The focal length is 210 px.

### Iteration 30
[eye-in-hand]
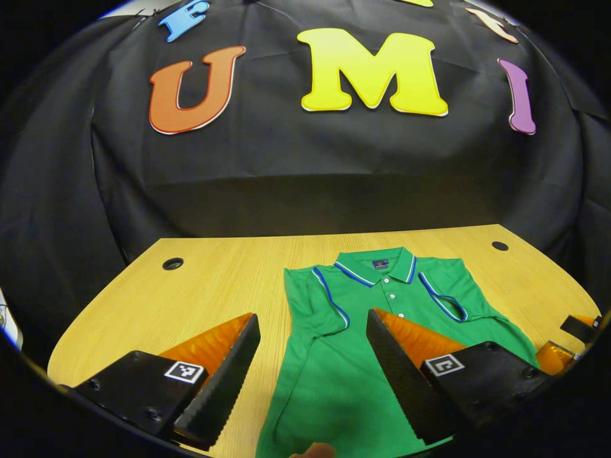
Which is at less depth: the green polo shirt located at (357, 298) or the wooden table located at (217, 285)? the green polo shirt
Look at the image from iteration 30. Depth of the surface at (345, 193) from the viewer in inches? ~17.5 inches
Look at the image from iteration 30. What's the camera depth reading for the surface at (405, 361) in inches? ~2.9 inches

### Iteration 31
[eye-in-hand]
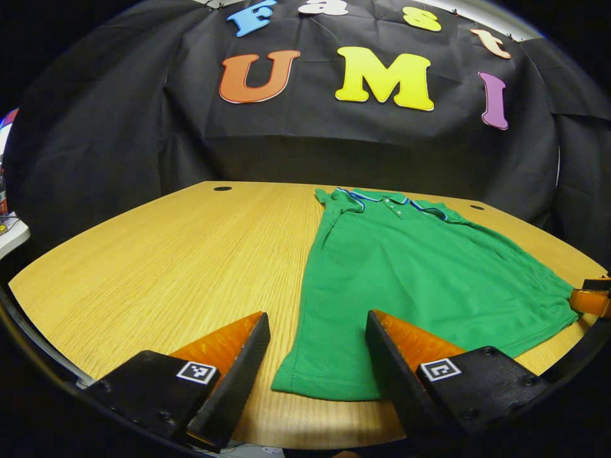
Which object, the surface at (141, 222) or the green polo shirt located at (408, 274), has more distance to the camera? the surface at (141, 222)
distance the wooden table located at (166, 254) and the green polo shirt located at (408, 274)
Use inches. ~11.8 inches
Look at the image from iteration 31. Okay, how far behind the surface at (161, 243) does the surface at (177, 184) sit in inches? ~16.1 inches

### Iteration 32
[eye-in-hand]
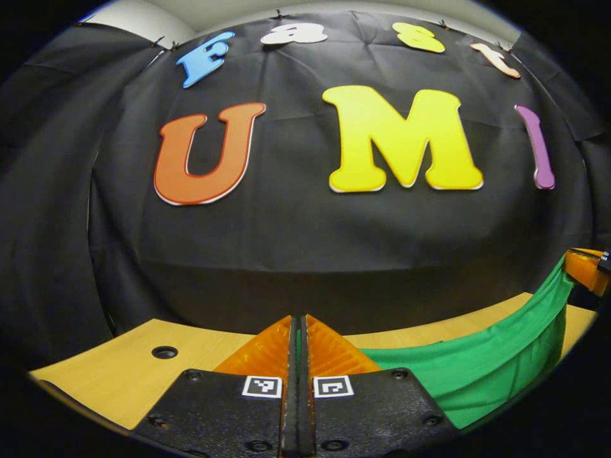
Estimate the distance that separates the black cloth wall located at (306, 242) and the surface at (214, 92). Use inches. ~19.3 inches
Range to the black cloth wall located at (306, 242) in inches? ~13.0 inches
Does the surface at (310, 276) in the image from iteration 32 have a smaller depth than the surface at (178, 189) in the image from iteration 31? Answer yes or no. yes
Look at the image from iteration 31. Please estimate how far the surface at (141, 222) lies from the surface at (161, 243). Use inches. ~5.5 inches
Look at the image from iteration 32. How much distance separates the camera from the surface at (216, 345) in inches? ~13.4 inches
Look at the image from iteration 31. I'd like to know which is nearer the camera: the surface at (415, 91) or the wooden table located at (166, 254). the wooden table located at (166, 254)
